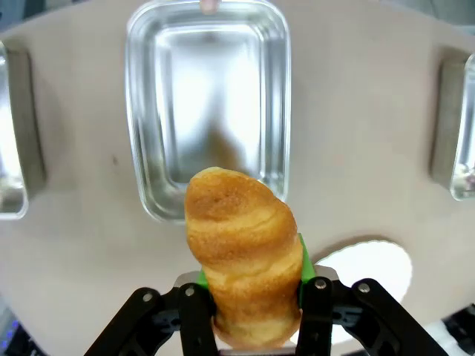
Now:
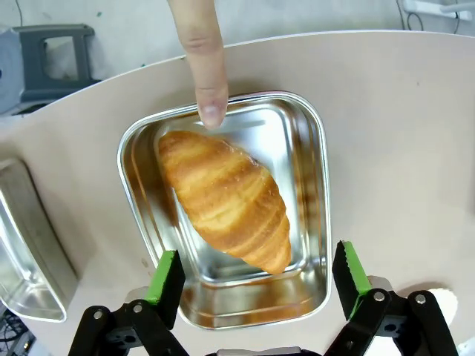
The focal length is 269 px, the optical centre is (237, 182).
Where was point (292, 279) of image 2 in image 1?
hidden
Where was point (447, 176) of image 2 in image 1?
[398, 125]
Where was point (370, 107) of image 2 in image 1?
[331, 47]
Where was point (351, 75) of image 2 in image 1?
[318, 20]
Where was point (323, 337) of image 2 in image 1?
hidden
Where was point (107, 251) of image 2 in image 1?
[81, 146]
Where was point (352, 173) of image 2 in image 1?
[312, 99]
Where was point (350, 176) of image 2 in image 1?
[310, 100]
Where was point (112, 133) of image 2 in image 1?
[117, 33]
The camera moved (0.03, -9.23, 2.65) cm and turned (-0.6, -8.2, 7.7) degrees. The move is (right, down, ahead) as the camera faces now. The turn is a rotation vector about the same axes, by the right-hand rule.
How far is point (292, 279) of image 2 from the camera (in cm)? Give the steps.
Same point in image 1: hidden, so can't triangulate
Depth ≈ 24.1 cm
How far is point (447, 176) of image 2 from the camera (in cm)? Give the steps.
Same point in image 1: (398, 125)
Lens distortion: too large to triangulate
Depth ≈ 22.0 cm
